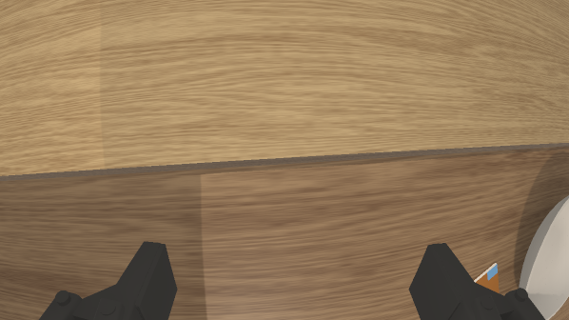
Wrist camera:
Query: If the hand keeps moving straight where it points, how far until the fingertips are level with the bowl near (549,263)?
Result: 4.2 centimetres
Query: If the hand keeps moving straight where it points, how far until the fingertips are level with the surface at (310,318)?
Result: 2.3 centimetres
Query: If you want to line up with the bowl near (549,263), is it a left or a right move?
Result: right
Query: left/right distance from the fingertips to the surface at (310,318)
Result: right by 1.2 centimetres
